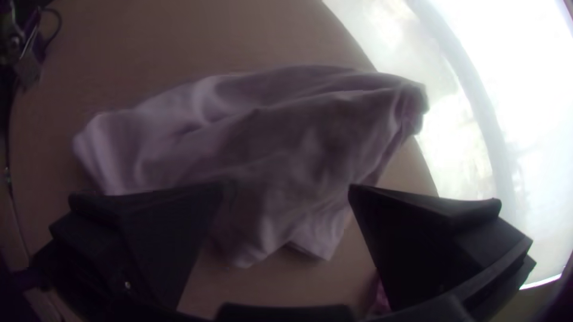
How far does the camera sit from the t-shirt at [280, 137]? Measure in mm.
It's 161 mm away.
How far does the camera sit from the spot at pixel [355, 138]? Measure in mm.
It's 150 mm away.
How far does the camera sit from the spot at pixel [214, 83]? Measure in mm.
It's 207 mm away.
How far does the camera sit from the spot at pixel [424, 157]? Measure in mm.
It's 398 mm away.
How far does the camera sit from the spot at pixel [422, 59]? Measure in mm.
It's 451 mm away.
How far does the camera sit from the spot at pixel [167, 135]? Measure in mm.
It's 172 mm away.
Let me know the depth of the spot at pixel [362, 151]. Measure in mm.
It's 148 mm away.
